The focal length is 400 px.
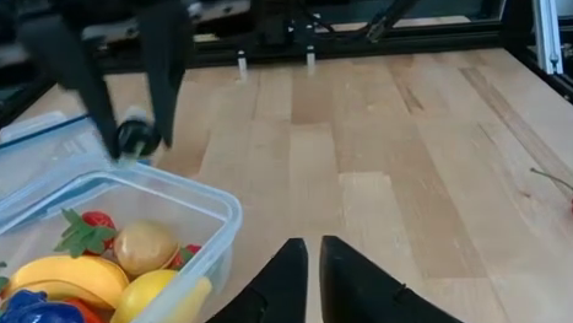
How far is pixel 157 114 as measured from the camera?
0.711ft

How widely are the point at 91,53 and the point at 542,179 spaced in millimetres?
373

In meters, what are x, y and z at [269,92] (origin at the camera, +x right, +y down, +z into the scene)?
(-0.024, -0.093, 0.549)

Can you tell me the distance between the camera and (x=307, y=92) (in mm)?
540

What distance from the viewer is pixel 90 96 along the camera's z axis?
217 millimetres

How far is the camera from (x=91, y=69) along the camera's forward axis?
21.8 cm

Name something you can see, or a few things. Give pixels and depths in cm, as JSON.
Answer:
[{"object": "yellow banana", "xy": [66, 278], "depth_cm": 24.9}]

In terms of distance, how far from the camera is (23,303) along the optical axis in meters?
0.212

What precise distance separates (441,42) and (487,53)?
0.070 metres

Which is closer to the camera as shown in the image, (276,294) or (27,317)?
(276,294)

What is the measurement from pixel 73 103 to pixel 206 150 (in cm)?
25.5

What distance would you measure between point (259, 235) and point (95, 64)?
0.174 metres

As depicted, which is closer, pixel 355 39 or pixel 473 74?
pixel 473 74

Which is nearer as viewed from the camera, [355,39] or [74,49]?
[74,49]

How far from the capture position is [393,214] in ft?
1.093

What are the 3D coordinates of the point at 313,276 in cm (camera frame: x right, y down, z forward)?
(1.9, 8.3, 28.3)

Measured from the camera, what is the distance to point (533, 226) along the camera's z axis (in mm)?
312

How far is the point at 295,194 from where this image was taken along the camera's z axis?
14.24 inches
